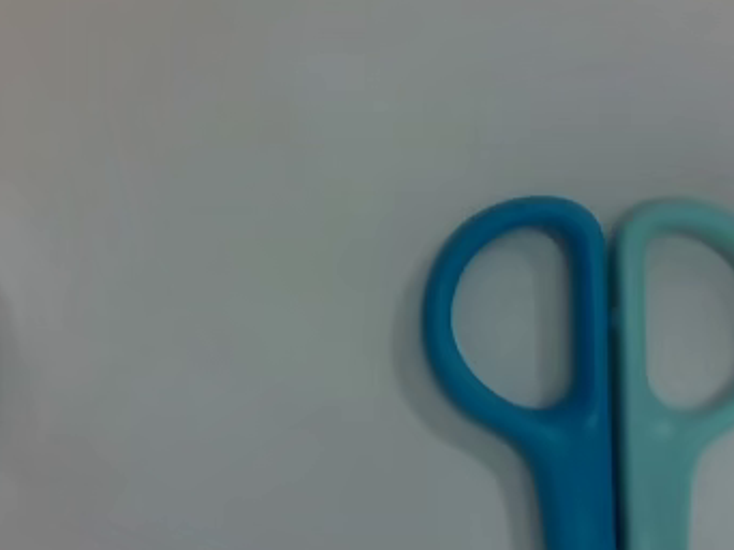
measured depth of the spot at (290,334)	19 cm
the spot at (464,166) depth estimate	19 cm
the spot at (226,138) camera depth	19 cm
the spot at (136,441) camera depth	18 cm
